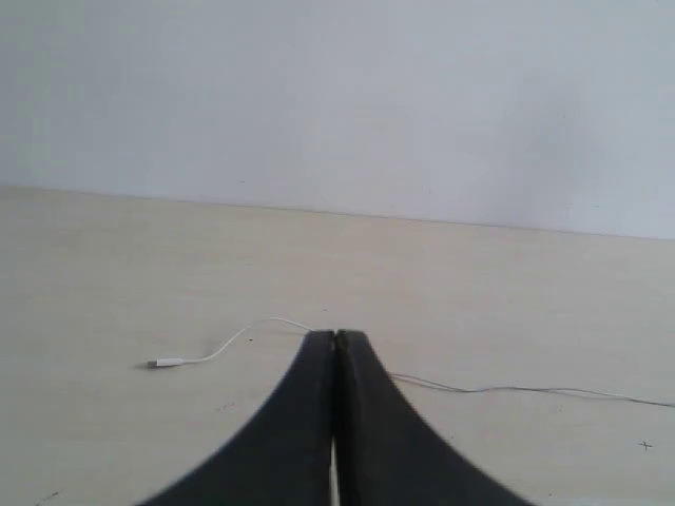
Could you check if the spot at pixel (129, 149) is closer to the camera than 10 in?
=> No.
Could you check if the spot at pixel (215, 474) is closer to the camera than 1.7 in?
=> No.
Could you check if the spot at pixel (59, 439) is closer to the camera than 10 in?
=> No.
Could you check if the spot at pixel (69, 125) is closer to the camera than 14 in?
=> No.
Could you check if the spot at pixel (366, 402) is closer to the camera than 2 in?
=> No.
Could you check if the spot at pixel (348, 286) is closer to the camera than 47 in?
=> Yes.
